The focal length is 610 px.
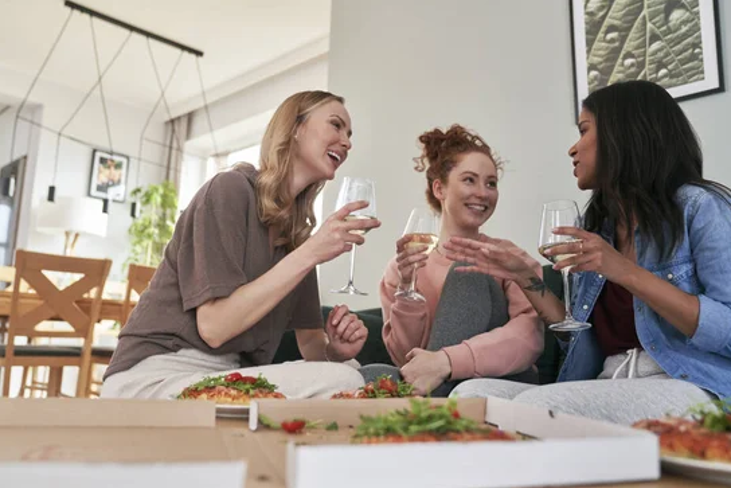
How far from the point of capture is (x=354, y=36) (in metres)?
3.70

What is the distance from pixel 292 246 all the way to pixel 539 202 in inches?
52.4

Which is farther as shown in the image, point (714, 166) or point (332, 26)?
point (332, 26)

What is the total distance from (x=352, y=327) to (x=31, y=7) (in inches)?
173

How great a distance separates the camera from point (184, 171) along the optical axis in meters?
6.60

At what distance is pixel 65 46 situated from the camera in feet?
17.1

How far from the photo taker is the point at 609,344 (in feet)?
4.80

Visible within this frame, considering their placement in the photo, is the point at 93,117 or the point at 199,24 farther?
the point at 93,117

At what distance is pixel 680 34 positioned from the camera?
7.33ft

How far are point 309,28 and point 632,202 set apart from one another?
391 centimetres

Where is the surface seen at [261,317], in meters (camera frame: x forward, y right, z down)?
(1.48, -0.25, 0.18)

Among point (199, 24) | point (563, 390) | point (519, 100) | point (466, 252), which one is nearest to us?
point (563, 390)

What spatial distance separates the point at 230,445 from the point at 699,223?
110 cm

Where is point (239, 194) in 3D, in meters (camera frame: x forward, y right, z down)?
(1.56, -0.32, -0.13)

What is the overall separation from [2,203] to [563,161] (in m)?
5.80

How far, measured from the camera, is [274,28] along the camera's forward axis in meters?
4.81

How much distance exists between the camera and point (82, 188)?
601 cm

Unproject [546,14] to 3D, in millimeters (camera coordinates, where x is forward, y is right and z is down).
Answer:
(2708, 803, -1022)

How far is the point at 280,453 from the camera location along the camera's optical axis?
56cm

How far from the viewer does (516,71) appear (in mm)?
2792

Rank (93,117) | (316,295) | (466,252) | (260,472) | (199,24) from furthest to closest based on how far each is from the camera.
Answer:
(93,117) → (199,24) → (316,295) → (466,252) → (260,472)

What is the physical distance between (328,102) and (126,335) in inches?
33.8

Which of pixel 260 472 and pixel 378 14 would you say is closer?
pixel 260 472
